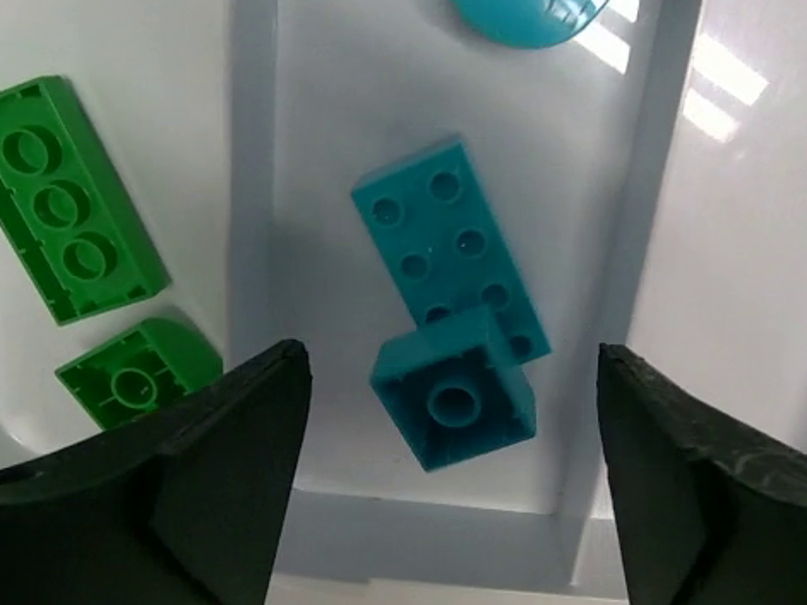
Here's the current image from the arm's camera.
Prompt: To help someone find the green lego located at (33, 155), should I tell them to look left of the blue brick located at (448, 379) in the image? Return JSON.
Response: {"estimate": "yes"}

Prompt: If I crop a thin strip at a time from the left side, which of the green lego located at (33, 155) or the blue brick located at (448, 379) stays in the picture longer? Return JSON.
Response: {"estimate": "the blue brick"}

Prompt: In top-left-origin pixel coordinates, is the y of the green lego located at (33, 155) minus the y of the blue brick located at (448, 379) positive or negative? Return JSON.
Response: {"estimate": "negative"}

